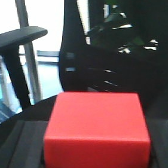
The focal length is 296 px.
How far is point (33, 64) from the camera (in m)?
1.456
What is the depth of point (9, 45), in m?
0.835
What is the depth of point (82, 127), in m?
0.085
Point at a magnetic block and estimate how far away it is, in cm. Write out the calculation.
Pixel: (97, 151)
Edge pixels: (43, 152), (150, 152)
Size in pixels = 150 − 43 = 107 px
True size ≈ 3.0 cm
Depth = focal length × true size / size in pixels = 296 × 3.0 / 107 = 8.3 cm
